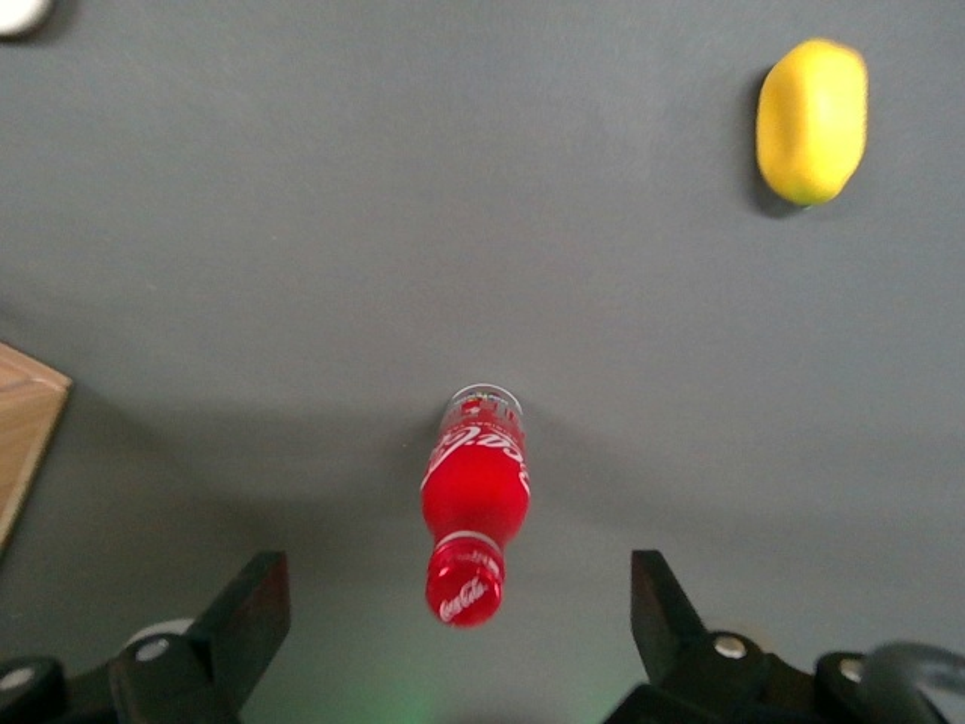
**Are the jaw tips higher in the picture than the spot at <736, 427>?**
nope

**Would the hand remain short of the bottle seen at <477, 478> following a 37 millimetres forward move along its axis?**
yep

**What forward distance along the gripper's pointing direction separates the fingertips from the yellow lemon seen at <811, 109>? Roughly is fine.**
162 millimetres

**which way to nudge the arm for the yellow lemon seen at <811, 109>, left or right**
right

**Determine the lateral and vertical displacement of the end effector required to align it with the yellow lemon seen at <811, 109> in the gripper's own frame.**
right 173 millimetres; up 164 millimetres

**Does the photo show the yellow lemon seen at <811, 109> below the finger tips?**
nope

